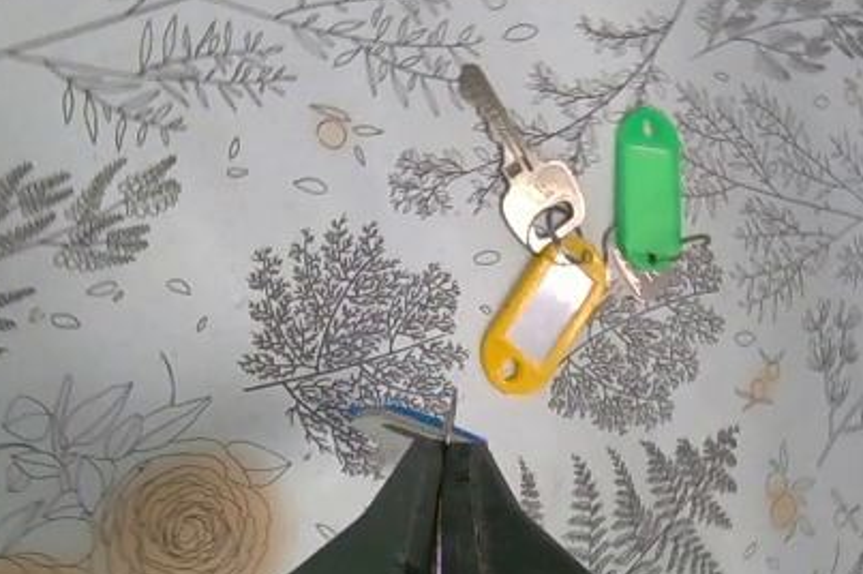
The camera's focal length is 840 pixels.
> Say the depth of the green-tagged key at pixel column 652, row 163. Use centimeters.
roughly 24.7 cm
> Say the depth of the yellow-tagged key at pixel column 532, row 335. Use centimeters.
roughly 22.8 cm
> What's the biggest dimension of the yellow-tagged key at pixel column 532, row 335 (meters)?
roughly 0.048 m
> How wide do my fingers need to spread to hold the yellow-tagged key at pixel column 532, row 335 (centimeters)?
roughly 2.2 cm
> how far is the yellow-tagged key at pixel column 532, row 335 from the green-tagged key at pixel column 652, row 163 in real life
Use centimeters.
roughly 6.6 cm
